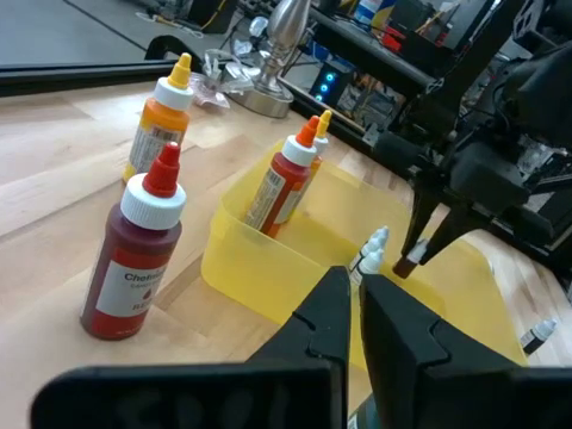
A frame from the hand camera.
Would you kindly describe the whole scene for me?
A light wooden tabletop holds a translucent yellow bin with several bottles in it, and more bottles stand or lie on the table around it. A black robotic gripper reaches in from the right holding a small bottle with a white cap, while dark gripper fingers appear at the bottom of the view. The background is cluttered with equipment and cables.
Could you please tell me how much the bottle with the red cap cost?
I'm sorry, but I can't tell its price from the photo.
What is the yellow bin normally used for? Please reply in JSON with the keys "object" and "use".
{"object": "yellow bin", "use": "holding and organizing small items"}
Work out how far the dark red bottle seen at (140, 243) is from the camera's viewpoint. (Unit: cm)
18.8 centimetres
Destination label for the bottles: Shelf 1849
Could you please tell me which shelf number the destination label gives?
Shelf 1849.
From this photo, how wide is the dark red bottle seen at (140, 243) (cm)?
3.3 centimetres
